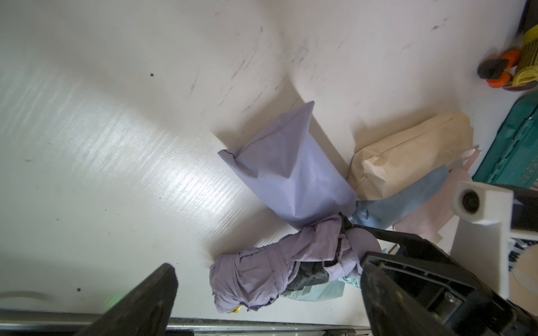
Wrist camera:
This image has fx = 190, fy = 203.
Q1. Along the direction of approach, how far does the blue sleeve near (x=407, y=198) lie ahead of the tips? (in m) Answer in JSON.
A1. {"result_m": 0.149}

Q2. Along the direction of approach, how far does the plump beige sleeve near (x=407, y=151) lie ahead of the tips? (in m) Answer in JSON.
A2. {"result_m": 0.126}

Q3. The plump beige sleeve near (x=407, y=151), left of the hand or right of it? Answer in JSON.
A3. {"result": "right"}

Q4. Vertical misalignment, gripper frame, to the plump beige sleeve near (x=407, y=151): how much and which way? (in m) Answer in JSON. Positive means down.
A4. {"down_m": -0.011}

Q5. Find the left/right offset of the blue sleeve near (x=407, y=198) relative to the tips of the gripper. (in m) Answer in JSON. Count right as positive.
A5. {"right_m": 0.191}

